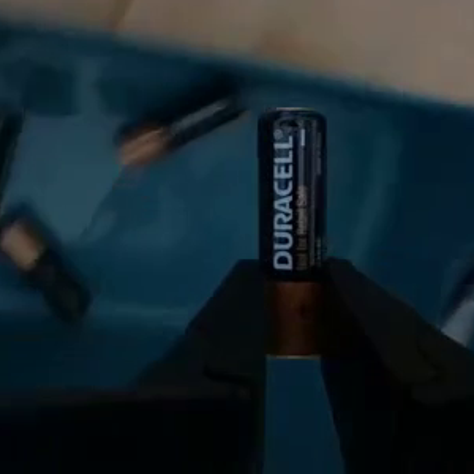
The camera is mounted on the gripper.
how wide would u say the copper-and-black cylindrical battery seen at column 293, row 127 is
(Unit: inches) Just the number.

0.5

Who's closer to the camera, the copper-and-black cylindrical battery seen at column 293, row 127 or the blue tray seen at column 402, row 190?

copper-and-black cylindrical battery

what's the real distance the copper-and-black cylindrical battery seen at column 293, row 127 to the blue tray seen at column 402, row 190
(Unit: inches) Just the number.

5.9

